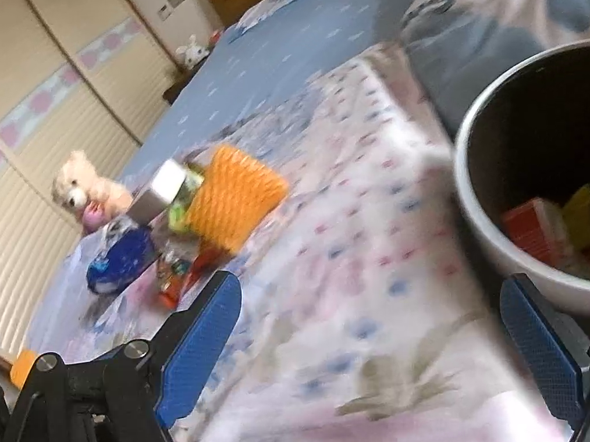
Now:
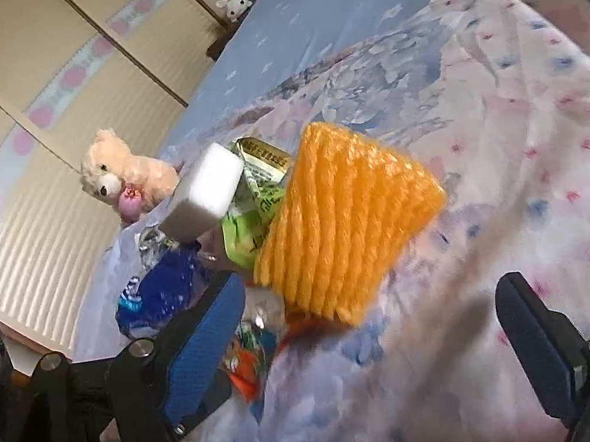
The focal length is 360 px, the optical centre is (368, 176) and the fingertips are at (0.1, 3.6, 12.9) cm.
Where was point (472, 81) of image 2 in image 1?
[324, 128]
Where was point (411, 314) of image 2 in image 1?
[262, 248]
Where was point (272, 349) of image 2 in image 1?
[187, 270]
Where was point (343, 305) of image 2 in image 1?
[226, 238]
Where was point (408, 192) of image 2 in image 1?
[269, 185]
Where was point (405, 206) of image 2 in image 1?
[265, 191]
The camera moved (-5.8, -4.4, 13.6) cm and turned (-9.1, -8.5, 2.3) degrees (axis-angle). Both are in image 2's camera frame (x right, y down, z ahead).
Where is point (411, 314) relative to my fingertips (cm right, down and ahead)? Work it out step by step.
Same point in image 1: (262, 248)
Lens distortion: small
Corrected for the turn = (262, 248) rotated by (9.1, 8.5, -2.3) degrees = (321, 191)
Disparity in y = 191 − 314 = -123 px
Pixels from centre = 191 − 176 = 15 px
Depth = (focal length × move down − pixels from centre × move ahead) / disparity = (360 × (-4.4) − 15 × 13.6) / (-123) = (-1584 − 204) / (-123) = -1788 / (-123) = 14.5 cm
Right of the camera ≈ 1.8 cm
Down from the camera ≈ 5.9 cm
From the fingertips = (right, down, depth) − fingertips = (1.8, 5.9, 14.5) − (0.1, 3.6, 12.9) = (1.7, 2.3, 1.6) cm
Would the fingertips close on that exact spot? no
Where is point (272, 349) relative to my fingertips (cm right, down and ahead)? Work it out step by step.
Same point in image 1: (187, 270)
Lens distortion: noticeable, but triangulation still works here
Corrected for the turn = (187, 270) rotated by (9.1, 8.5, -2.3) degrees = (256, 213)
Disparity in y = 213 − 349 = -136 px
Pixels from centre = 213 − 176 = 37 px
Depth = (focal length × move down − pixels from centre × move ahead) / disparity = (360 × (-4.4) − 37 × 13.6) / (-136) = (-1584 − 503.2) / (-136) = -2087.2 / (-136) = 15.3 cm
Right of the camera ≈ -4.6 cm
Down from the camera ≈ 8.3 cm
From the fingertips = (right, down, depth) − fingertips = (-4.6, 8.3, 15.3) − (0.1, 3.6, 12.9) = (-4.7, 4.7, 2.4) cm
Would the fingertips close on that exact spot? no
